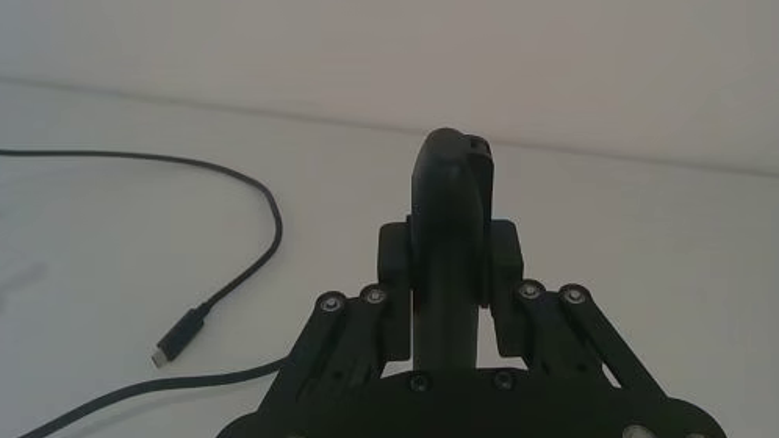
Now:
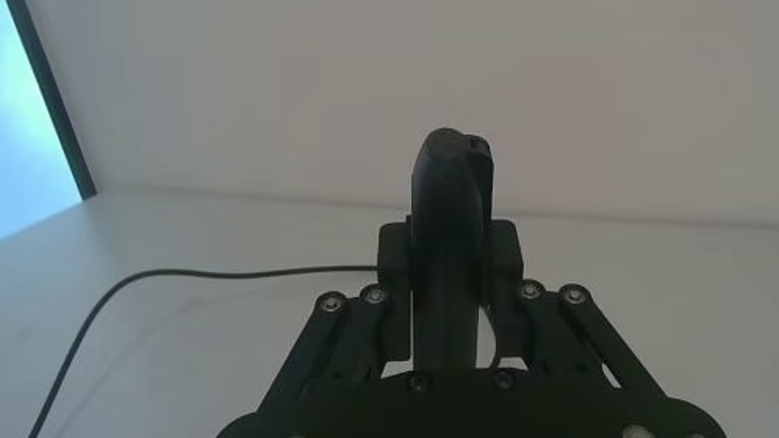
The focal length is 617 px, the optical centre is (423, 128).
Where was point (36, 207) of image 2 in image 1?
out of view
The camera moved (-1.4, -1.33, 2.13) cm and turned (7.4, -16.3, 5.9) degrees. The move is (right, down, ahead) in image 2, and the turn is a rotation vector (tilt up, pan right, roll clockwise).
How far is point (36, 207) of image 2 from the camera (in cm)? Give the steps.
Same point in image 1: out of view, so can't triangulate
Estimated depth ≈ 88.4 cm
